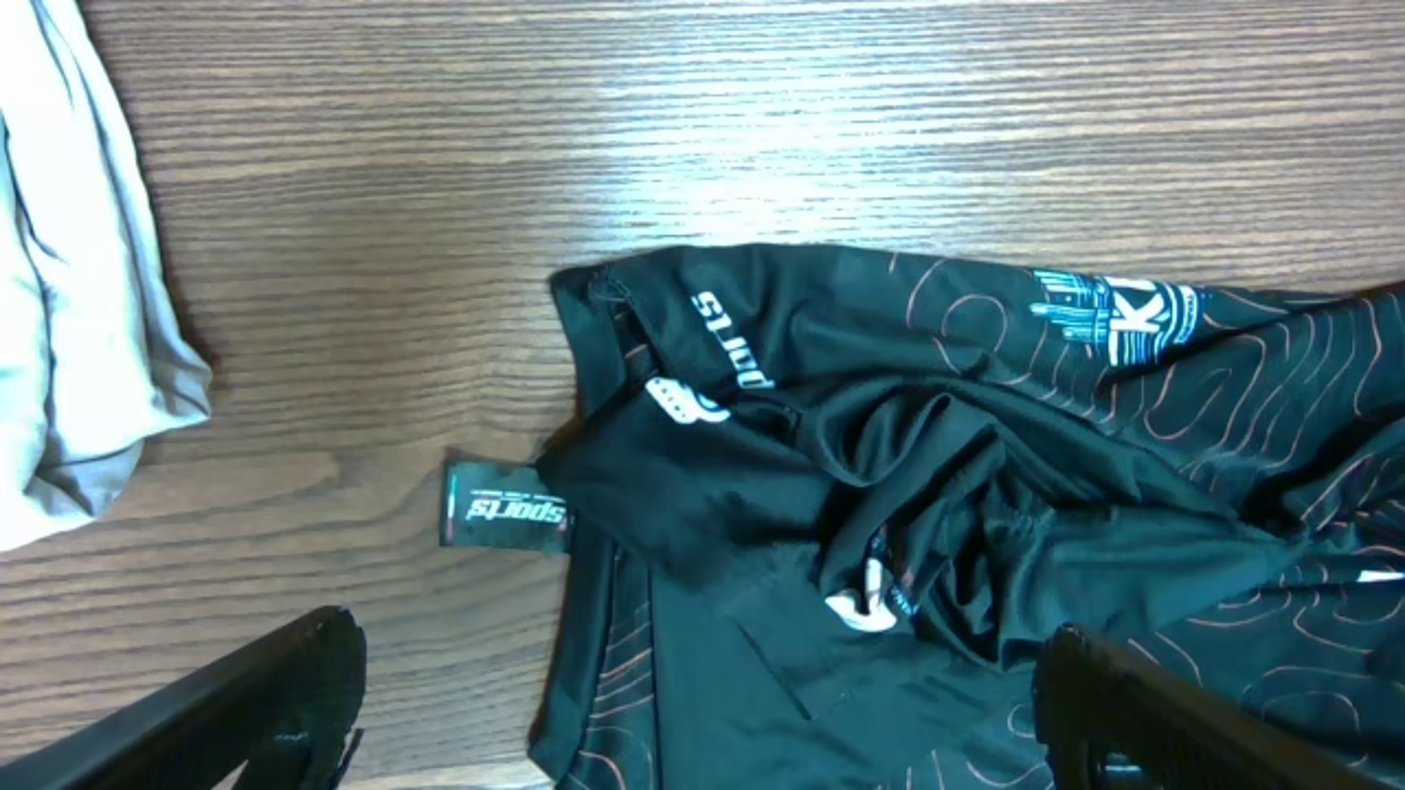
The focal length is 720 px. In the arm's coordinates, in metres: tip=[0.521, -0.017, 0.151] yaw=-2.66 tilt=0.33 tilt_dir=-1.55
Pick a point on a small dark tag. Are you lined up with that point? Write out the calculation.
Small dark tag: at (506, 514)
Spot straight below the gripper: (634, 428)
Error right in the picture ≈ -0.044 m
Error up in the picture ≈ -0.031 m
Picture right, in the arm's axes = (cos(yaw), sin(yaw)) = (cos(-2.66), sin(-2.66)) = (-0.886, -0.463)
Picture up, in the arm's axes = (-sin(yaw), cos(yaw)) = (0.463, -0.886)
Move = error right · picture right + error up · picture up = -0.044 · (-0.886, -0.463) + (-0.031) · (0.463, -0.886) = (0.025, 0.048) m
Goal = tip + move = (0.521, -0.017) + (0.025, 0.048) = (0.546, 0.031) m
Length of the move = √(0.025² + 0.048²) = 0.054 m
Lined up (within 0.02 m)? 0.054 ≥ 0.02, so no
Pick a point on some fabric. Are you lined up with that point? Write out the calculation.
Fabric: at (104, 376)
Spot straight below the gripper: (634, 428)
Error right in the picture ≈ -0.144 m
Error up in the picture ≈ 0.022 m
Picture right, in the arm's axes = (cos(yaw), sin(yaw)) = (cos(-2.66), sin(-2.66)) = (-0.886, -0.463)
Picture up, in the arm's axes = (-sin(yaw), cos(yaw)) = (0.463, -0.886)
Move = error right · picture right + error up · picture up = -0.144 · (-0.886, -0.463) + 0.022 · (0.463, -0.886) = (0.138, 0.047) m
Goal = tip + move = (0.521, -0.017) + (0.138, 0.047) = (0.659, 0.030) m
Length of the move = √(0.138² + 0.047²) = 0.146 m
Lined up (within 0.02 m)? 0.146 ≥ 0.02, so no
